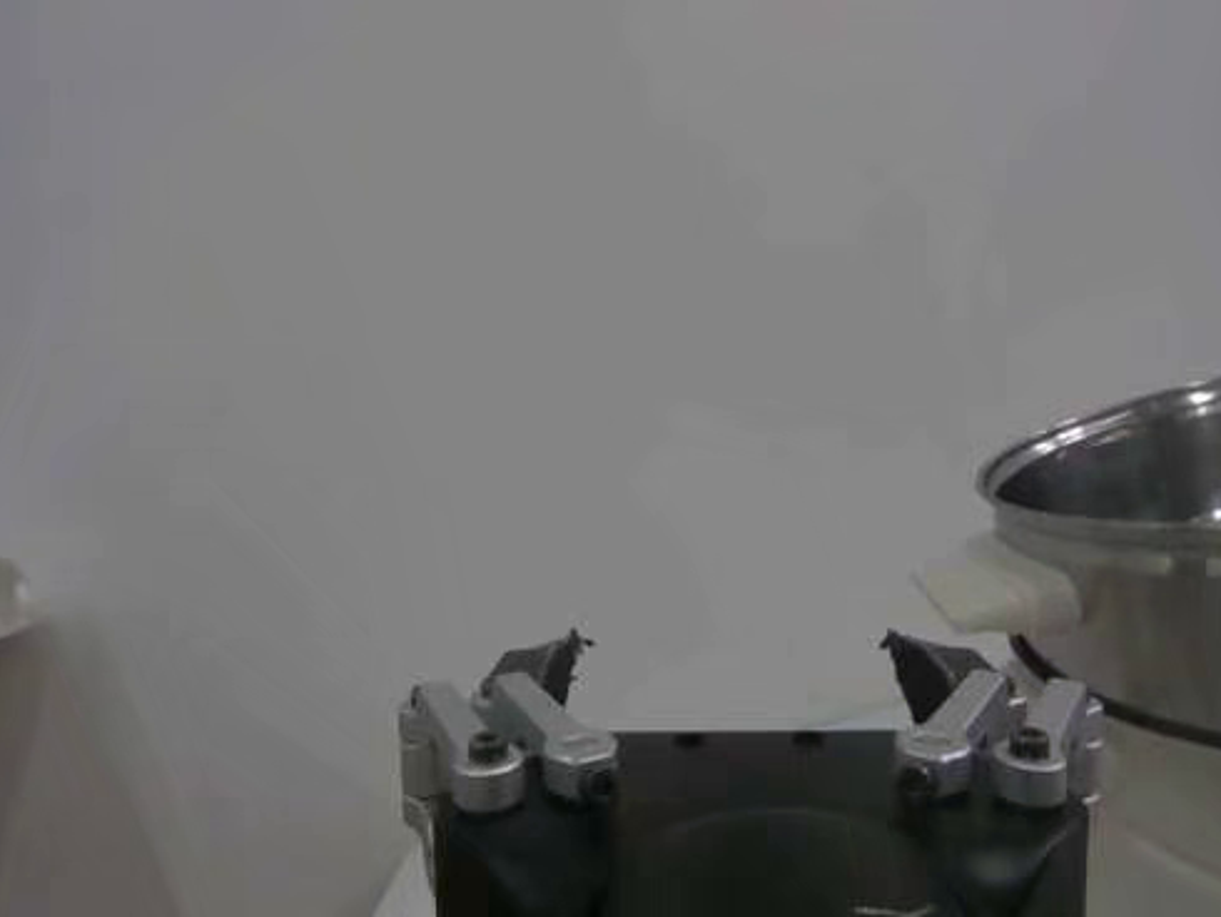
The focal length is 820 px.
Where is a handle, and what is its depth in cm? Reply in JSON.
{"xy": [995, 591], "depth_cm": 31.7}
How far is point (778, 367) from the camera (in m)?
0.607
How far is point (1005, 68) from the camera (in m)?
0.573
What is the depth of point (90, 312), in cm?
57.1
